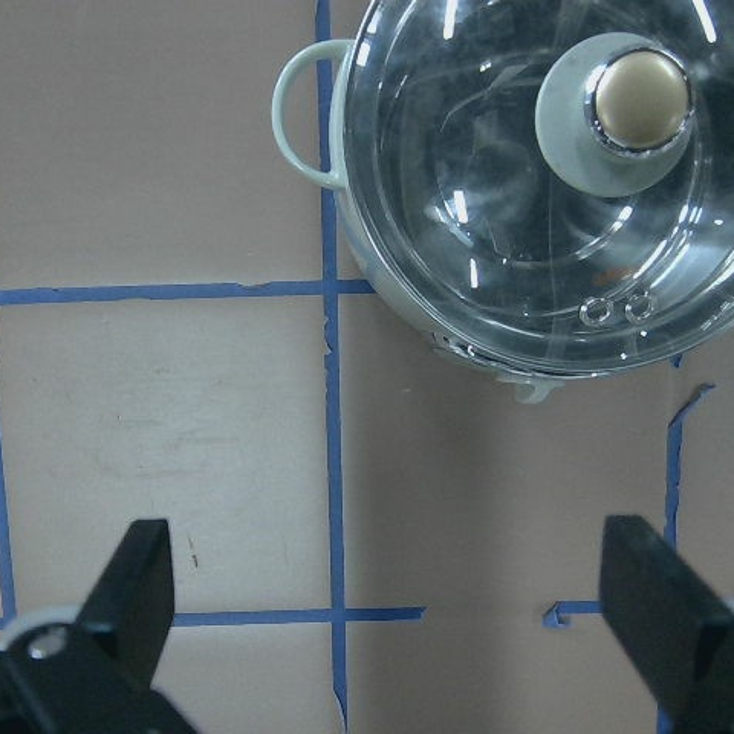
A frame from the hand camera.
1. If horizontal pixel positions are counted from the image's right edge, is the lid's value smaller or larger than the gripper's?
smaller
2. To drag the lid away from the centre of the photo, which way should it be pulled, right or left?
right
